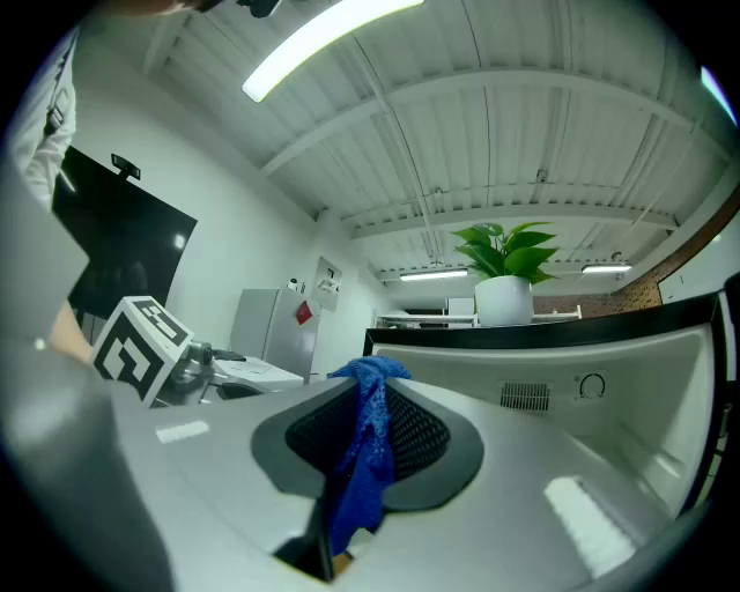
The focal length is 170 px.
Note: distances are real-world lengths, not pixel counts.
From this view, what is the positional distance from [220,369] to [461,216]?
2.58m

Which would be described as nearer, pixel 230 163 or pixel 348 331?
pixel 230 163

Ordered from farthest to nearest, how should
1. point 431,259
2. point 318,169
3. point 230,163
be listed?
point 431,259 → point 318,169 → point 230,163

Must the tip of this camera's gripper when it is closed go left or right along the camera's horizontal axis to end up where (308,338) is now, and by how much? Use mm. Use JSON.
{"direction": "left", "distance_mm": 548}

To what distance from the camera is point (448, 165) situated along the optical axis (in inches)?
57.77

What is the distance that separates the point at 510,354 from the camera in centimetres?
12.6

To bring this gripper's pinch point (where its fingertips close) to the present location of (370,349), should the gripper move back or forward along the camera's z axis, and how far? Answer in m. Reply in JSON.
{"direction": "forward", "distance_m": 0.151}

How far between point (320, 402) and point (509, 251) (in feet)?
1.01

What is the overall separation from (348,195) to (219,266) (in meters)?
1.68

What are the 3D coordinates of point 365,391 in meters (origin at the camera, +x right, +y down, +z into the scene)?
(-0.005, 0.061, 0.099)

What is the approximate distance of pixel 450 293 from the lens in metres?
3.63

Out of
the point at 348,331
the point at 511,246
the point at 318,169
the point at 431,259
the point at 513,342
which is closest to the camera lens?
the point at 513,342

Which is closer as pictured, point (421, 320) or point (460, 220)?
point (460, 220)

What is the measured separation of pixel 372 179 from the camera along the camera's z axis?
1.80 m

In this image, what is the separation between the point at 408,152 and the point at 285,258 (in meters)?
1.64

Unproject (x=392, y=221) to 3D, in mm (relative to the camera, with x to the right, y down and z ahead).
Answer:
(281, -1039, 2460)

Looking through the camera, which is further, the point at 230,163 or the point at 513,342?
the point at 230,163

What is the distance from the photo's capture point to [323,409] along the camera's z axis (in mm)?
68

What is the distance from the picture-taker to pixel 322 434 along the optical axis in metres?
0.07

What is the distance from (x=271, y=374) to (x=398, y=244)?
2.75m

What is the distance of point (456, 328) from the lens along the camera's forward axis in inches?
6.74

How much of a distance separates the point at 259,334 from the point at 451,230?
2.67 meters

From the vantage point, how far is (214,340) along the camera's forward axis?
110.5cm

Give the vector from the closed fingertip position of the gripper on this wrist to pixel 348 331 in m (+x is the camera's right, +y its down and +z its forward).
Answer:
(-0.364, 0.534, 2.454)

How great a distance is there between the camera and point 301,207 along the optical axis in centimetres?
201.0

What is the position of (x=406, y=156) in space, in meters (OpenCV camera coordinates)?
(0.283, -1.165, 1.272)

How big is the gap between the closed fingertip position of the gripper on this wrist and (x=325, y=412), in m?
0.04
